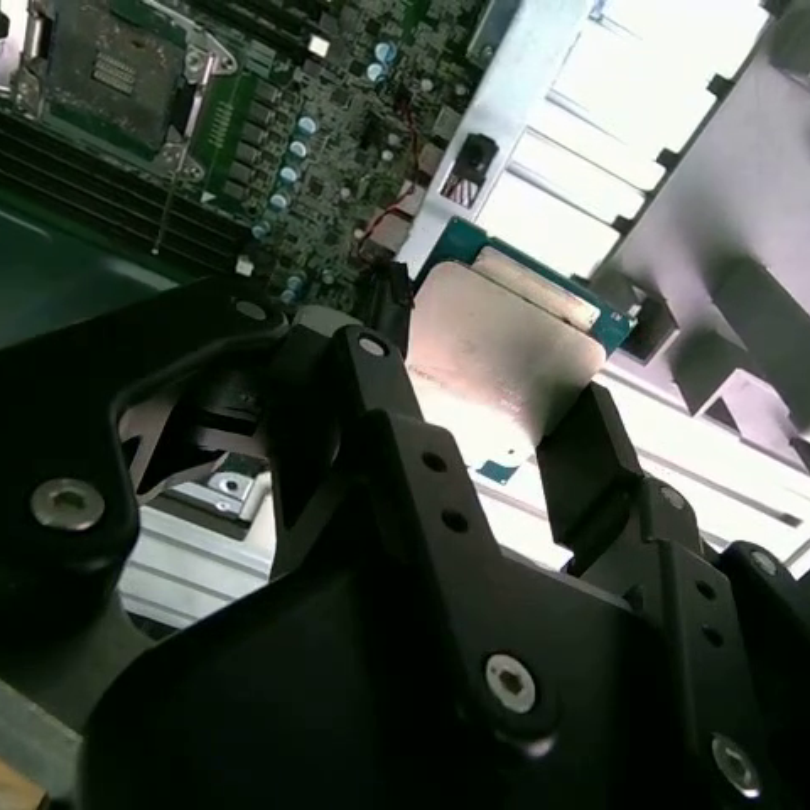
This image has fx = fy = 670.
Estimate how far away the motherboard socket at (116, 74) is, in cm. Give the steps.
True size ≈ 6.0 cm
Endpoints: (47, 55), (174, 90)
Size in pixels = √((174 - 47)² + (90 - 55)²) = 132 px
Depth = focal length · true size / size in pixels = 670 · 6.0 / 132 = 30.5 cm
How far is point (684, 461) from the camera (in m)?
0.445
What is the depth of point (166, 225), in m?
0.349
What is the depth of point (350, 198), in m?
0.341
